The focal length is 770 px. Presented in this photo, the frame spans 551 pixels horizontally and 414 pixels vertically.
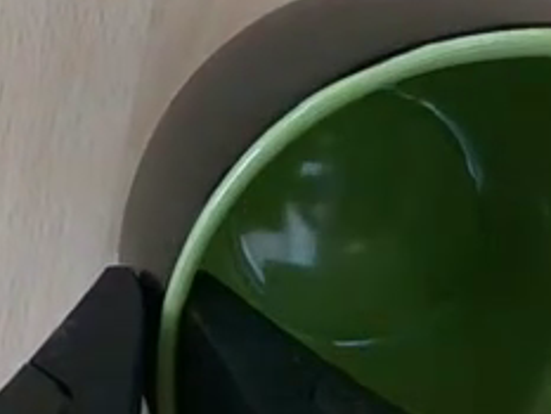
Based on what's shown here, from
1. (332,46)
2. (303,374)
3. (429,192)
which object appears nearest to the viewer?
(303,374)

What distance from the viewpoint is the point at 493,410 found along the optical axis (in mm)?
152

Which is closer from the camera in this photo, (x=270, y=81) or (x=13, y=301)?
(x=270, y=81)

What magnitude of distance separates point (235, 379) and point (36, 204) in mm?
133

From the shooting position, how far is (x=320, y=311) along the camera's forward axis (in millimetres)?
167

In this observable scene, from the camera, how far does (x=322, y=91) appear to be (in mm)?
86

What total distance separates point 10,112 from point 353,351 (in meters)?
0.100

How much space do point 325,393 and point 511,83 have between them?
0.083 metres

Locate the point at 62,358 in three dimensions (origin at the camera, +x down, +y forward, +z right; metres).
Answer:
(0.015, 0.074, -0.021)

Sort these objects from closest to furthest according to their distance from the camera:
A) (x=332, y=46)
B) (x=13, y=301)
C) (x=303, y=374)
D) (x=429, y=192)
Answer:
(x=303, y=374), (x=332, y=46), (x=429, y=192), (x=13, y=301)

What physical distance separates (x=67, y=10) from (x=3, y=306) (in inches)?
3.14

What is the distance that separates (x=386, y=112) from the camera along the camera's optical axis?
6.30 inches

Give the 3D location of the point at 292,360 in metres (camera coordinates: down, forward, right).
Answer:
(0.015, 0.079, 0.001)

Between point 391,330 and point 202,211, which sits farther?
point 391,330

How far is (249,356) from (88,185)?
0.129 meters

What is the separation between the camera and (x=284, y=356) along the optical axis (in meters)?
0.080

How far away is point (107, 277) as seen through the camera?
10.0 cm

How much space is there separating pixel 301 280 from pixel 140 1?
0.082 meters

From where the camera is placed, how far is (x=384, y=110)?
0.160 meters

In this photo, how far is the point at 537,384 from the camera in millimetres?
150

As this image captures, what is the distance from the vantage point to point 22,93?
0.608 feet

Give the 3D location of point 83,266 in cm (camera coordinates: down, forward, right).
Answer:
(1.6, 20.1, -5.1)
